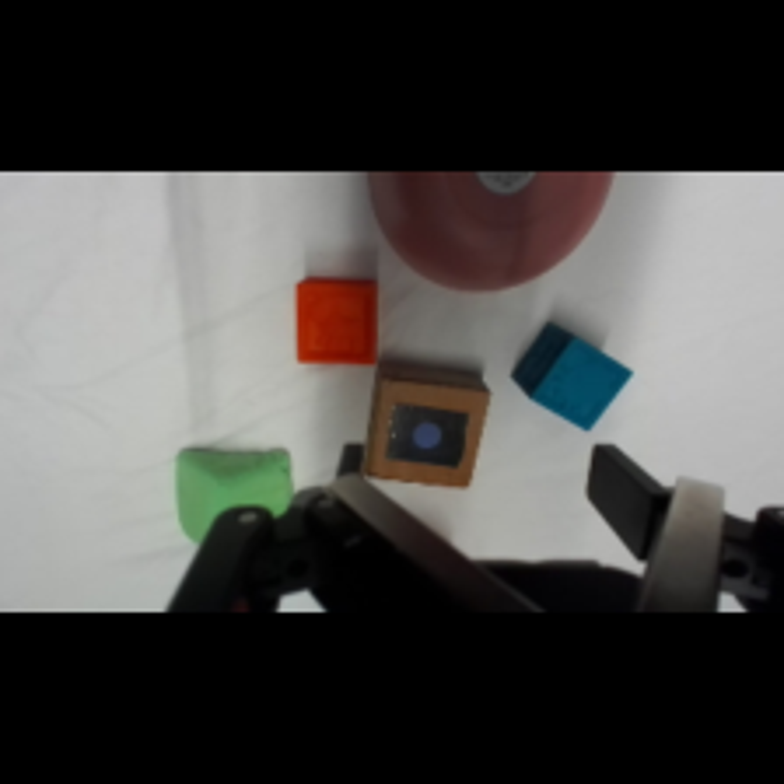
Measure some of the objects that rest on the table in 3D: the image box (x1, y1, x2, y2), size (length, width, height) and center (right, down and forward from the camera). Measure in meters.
- blue cube: [511, 326, 634, 430]; [0.062, 0.056, 0.050]; [0.136, -0.014, 0.337] m
- brown wooden box: [364, 364, 490, 486]; [0.092, 0.090, 0.038]; [0.027, 0.026, 0.352] m

